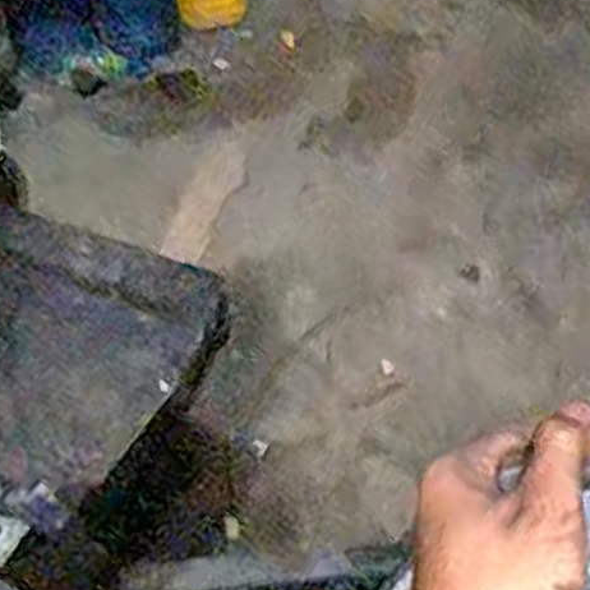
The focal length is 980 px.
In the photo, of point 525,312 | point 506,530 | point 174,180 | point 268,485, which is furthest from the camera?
point 174,180

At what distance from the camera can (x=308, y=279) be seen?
3.402 ft

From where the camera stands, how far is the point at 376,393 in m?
0.96

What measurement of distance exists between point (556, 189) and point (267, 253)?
34.5 cm

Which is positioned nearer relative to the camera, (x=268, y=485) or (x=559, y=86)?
(x=268, y=485)

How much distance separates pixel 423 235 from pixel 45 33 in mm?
527

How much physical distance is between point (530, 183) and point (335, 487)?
43.9cm

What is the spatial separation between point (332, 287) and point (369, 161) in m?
0.20

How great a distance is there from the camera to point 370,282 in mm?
1034

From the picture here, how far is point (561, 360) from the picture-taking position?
38.44 inches

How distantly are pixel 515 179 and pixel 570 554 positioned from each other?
0.84 m

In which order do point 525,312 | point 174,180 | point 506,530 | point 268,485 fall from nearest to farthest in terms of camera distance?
point 506,530 < point 268,485 < point 525,312 < point 174,180

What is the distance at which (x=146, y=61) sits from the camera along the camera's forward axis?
1236 mm

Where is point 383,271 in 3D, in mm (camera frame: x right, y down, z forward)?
(95, -25, 1044)

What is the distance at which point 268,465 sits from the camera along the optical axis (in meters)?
0.93

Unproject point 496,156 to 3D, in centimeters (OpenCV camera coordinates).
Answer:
(24.1, -16.6, 115.9)

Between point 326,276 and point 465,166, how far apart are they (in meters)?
0.24

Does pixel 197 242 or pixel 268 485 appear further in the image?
pixel 197 242

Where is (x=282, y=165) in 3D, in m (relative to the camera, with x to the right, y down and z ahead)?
(-0.014, -0.151, 1.142)

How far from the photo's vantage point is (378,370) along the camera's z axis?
0.97m

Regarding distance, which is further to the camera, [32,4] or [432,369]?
[32,4]

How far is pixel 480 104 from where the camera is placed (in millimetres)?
1222

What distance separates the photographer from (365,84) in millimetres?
1239
